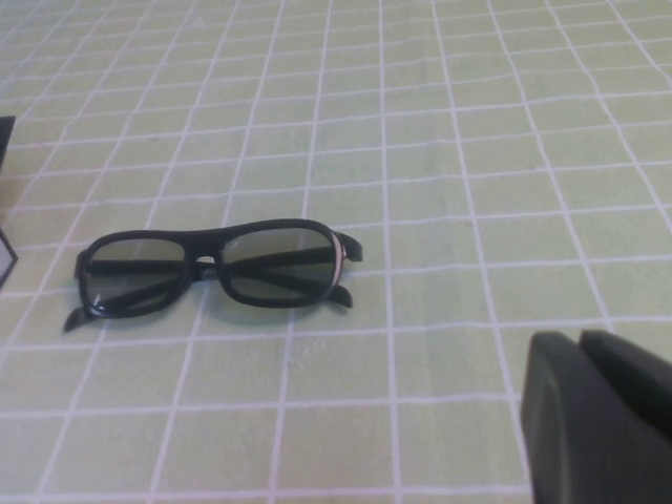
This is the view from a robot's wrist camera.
Which is closer to where the photo was taken from, point 299,108 or point 464,468?
[1] point 464,468 [2] point 299,108
1
Tell me how far it is between point 464,468 and point 114,355.
[1] 17.9 centimetres [2] 30.5 centimetres
1
Estimate how far from the lens point 575,109 is.
[1] 78.5 centimetres [2] 43.6 centimetres [3] 254.3 centimetres [4] 141.2 centimetres
2
How far into the scene is point 363,218, counting from the camera?
[1] 20.3 centimetres [2] 10.8 centimetres [3] 37.8 centimetres
3
Which one's further back, point 381,141 or point 268,459?
[1] point 381,141 [2] point 268,459
1
How far do you reckon point 363,218 is from point 299,108?
[1] 15.4 centimetres [2] 3.5 centimetres [3] 7.3 centimetres [4] 32.5 centimetres
1
how far away is point 268,459 from point 575,109
[1] 31.7 centimetres [2] 45.1 centimetres [3] 22.2 centimetres
1
